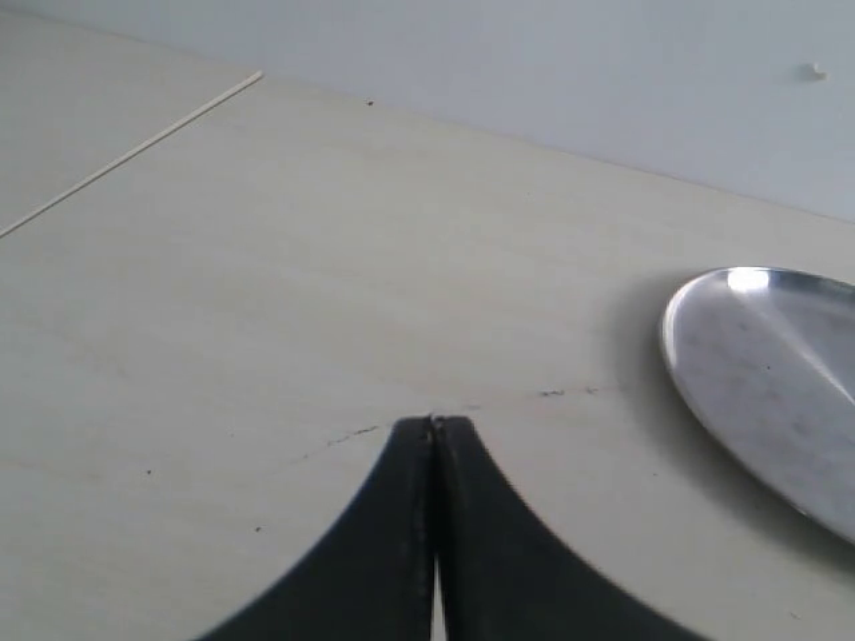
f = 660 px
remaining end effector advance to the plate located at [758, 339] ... 30.9cm.
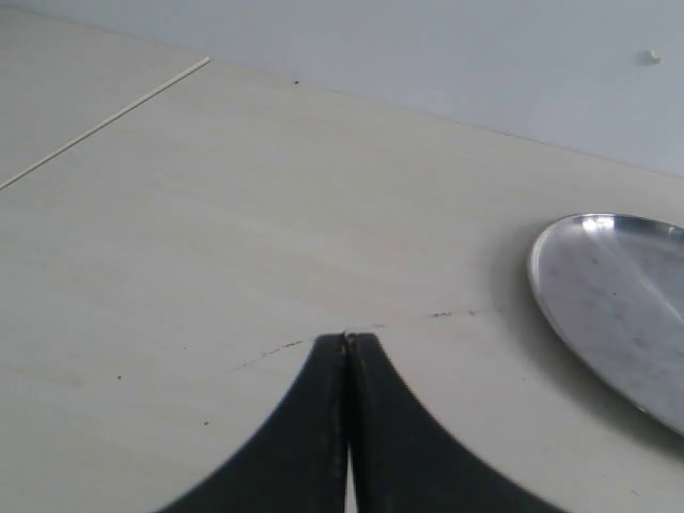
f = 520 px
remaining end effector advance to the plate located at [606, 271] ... 30.9cm.
